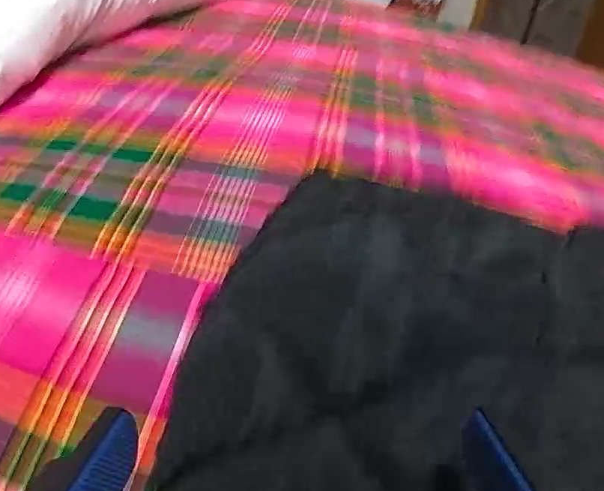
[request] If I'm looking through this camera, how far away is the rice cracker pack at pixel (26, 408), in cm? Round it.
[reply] Rice cracker pack not found.
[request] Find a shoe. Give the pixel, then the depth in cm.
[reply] Not in the image.
[request] What's the z-distance of point (485, 107) from the camera, in cm? Round it.
[reply] 60
[request] I'd like the distance from the camera to point (119, 257). [cm] Round it.
[reply] 29
